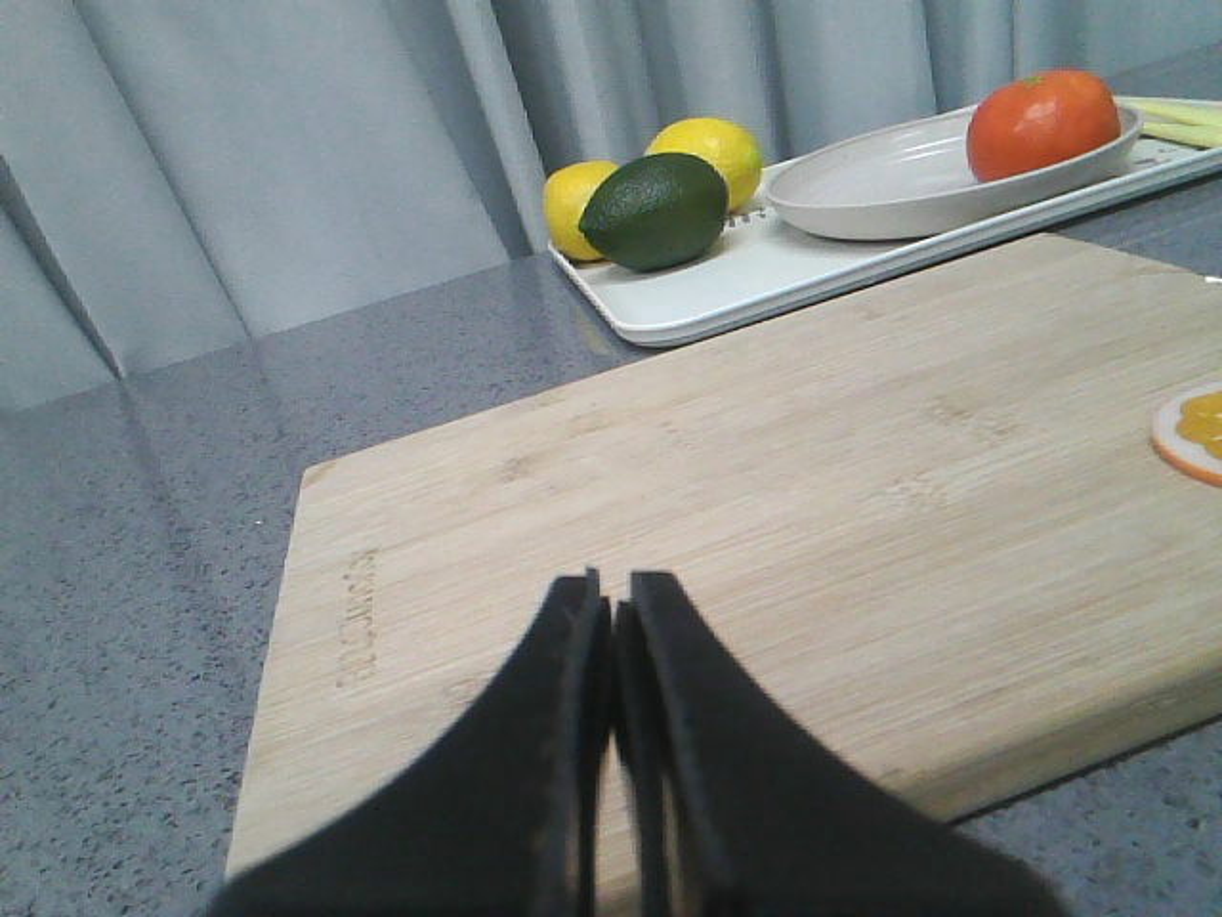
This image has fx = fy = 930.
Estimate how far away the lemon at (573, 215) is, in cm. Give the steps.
True size ~ 5.9 cm
Edges: (568, 254), (582, 162)
Apparent size = sqrt((582 - 568)**2 + (254 - 162)**2) = 93 px
Depth = focal length * true size / apparent size = 930 * 5.9 / 93 = 59.0 cm
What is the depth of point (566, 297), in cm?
56.0
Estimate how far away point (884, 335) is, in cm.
35.2
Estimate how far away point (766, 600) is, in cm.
22.4
